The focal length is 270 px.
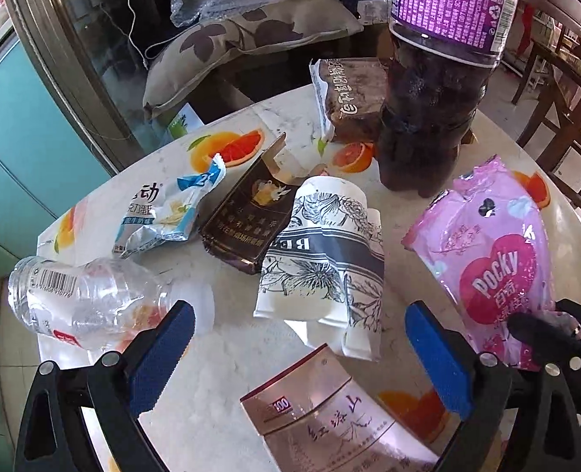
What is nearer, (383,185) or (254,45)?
(383,185)

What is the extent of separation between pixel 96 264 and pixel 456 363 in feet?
0.633

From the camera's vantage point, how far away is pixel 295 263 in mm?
136

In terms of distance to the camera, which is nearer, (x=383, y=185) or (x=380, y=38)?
(x=383, y=185)

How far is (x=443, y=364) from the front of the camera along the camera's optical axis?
72 mm

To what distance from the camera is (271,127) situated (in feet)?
0.788

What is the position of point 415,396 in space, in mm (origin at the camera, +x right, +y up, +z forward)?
(73, -97, 125)

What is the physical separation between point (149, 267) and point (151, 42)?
576mm

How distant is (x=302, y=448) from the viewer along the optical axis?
87 millimetres

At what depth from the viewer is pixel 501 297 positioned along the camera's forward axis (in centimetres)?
9.8

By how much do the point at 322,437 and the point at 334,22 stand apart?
631 mm

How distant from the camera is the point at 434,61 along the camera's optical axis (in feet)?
0.300

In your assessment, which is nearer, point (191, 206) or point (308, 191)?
point (308, 191)

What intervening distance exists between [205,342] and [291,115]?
21.8cm

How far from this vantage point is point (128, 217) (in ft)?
0.590

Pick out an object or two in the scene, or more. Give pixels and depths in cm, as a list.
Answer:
- pink wrapper (495, 267): 10.0 cm
- crushed paper cup (322, 263): 12.6 cm
- pink cigarette pack (331, 427): 9.2 cm

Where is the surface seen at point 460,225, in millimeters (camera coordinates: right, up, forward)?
(86, 5, 115)

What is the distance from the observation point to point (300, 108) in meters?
0.252
